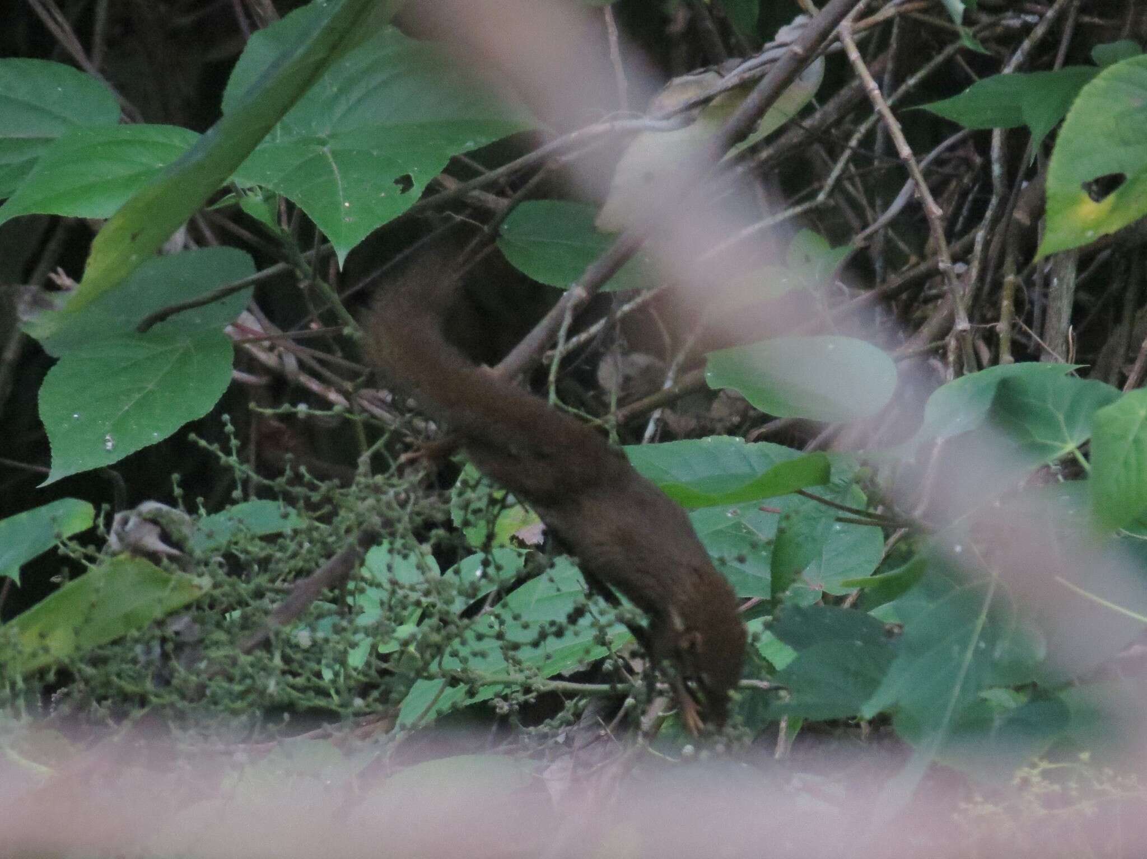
line length the large heart-shaped leaf at (367,127) to the point at (260,107) = 17 cm.
depth order the large heart-shaped leaf at (367,127) vs the point at (1129,726) - farther = The large heart-shaped leaf at (367,127).
dist the point at (125,333) to the point at (18,95) = 12 cm.
depth of the point at (260,107) = 62 cm.
the point at (125,333) range from camera = 81 cm.
sensor-to-point at (18,95) distance = 82 cm.
